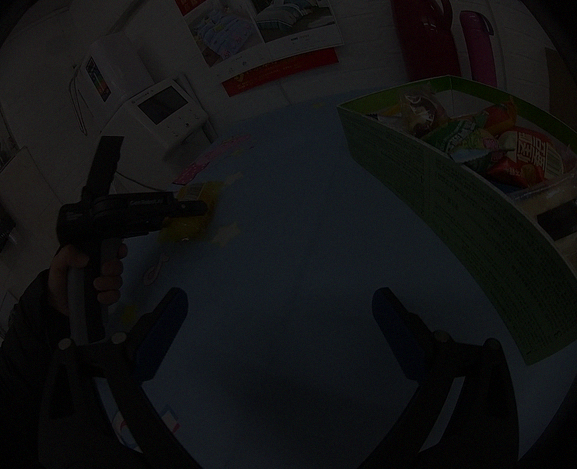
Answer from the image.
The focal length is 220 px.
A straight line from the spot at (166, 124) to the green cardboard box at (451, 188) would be 687 mm long.
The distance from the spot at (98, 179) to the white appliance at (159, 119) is 496 mm.
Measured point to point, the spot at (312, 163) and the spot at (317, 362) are 233 mm apart.
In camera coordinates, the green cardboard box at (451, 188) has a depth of 97 mm.
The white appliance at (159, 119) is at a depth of 534 mm.
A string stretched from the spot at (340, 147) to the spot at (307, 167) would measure 58 mm.
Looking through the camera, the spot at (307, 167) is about 275 mm away.
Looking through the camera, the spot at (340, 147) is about 281 mm away.
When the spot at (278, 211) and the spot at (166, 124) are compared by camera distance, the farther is the spot at (166, 124).
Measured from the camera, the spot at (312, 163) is 278 mm away.
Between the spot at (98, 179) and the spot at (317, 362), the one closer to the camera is the spot at (317, 362).
